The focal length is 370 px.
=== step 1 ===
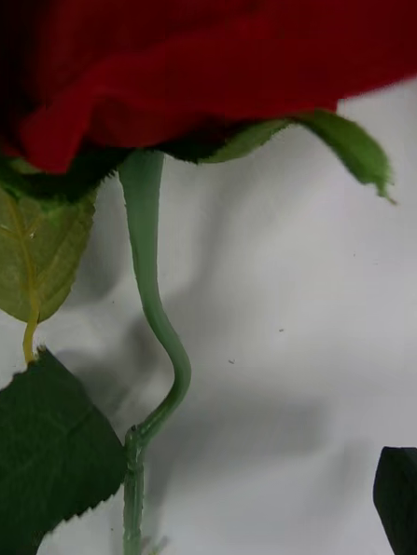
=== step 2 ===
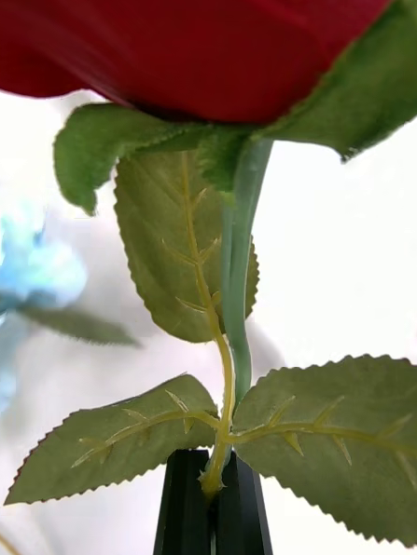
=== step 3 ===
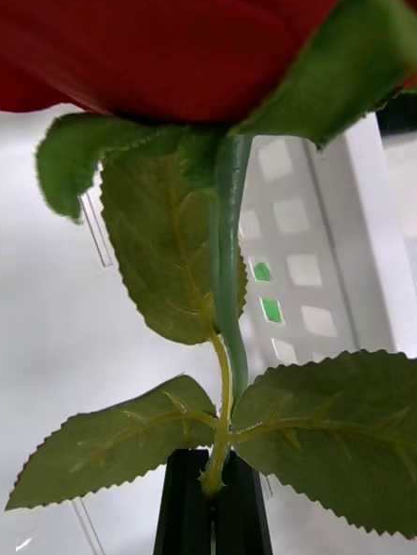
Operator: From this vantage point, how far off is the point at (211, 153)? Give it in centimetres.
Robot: 7.6cm
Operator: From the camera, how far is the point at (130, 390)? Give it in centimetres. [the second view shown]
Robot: 24.5cm
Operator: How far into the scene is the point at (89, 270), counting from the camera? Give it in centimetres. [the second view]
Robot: 23.2cm
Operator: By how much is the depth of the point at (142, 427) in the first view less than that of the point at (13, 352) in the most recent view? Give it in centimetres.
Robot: 7.9cm
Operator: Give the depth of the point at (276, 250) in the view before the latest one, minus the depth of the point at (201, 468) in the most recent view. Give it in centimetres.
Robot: 14.2cm
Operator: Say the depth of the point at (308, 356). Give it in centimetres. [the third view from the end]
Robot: 10.8cm
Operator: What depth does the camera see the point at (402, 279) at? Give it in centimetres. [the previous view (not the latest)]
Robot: 24.7cm
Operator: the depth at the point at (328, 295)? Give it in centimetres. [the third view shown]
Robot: 16.0cm
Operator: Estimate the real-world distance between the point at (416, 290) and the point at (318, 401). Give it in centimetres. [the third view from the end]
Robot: 4.4cm
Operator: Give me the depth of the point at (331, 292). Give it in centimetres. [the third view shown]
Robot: 15.8cm
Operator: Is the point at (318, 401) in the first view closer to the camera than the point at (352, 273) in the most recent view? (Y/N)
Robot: Y
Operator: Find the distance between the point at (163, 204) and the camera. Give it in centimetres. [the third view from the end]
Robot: 9.3cm
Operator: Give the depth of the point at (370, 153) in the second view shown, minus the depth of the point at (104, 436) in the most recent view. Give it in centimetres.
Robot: 14.1cm
